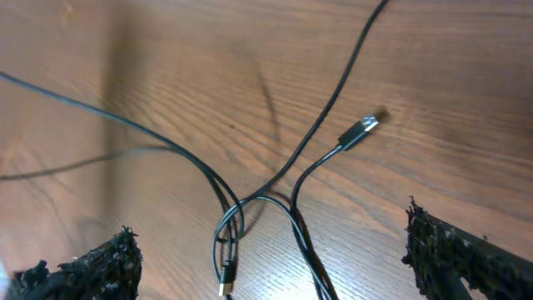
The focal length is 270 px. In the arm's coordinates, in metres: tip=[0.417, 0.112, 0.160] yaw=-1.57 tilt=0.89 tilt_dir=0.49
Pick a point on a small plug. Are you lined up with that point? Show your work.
Small plug: at (228, 273)
Where the gripper would land if lowered straight down: (363, 243)
Gap right in the image ≈ -0.144 m
Gap up in the image ≈ -0.032 m
Image right, in the arm's axes = (cos(yaw), sin(yaw)) = (cos(-1.57), sin(-1.57)) = (0.001, -1.000)
Image up, in the arm's axes = (-sin(yaw), cos(yaw)) = (1.000, 0.001)
Move = gap right × image right + gap up × image up = -0.144 × (0.001, -1.000) + (-0.032) × (1.000, 0.001) = (-0.032, 0.144) m
Goal = tip + move = (0.417, 0.112) + (-0.032, 0.144) = (0.385, 0.256) m
Distance to move = √((-0.032)² + 0.144²) = 0.148 m
Lined up (within 0.02 m)? 0.148 ≥ 0.02, so no
